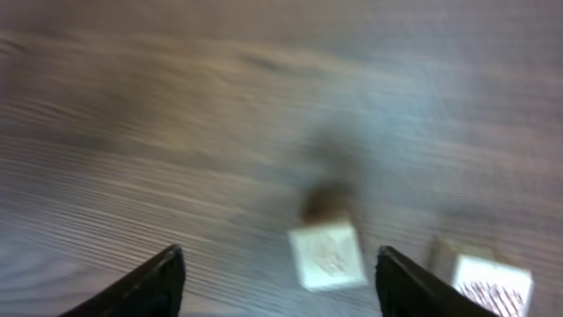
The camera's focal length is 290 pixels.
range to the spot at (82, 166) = 20.2 cm
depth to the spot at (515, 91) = 14.8 cm
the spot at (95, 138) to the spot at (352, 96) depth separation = 3.5 cm
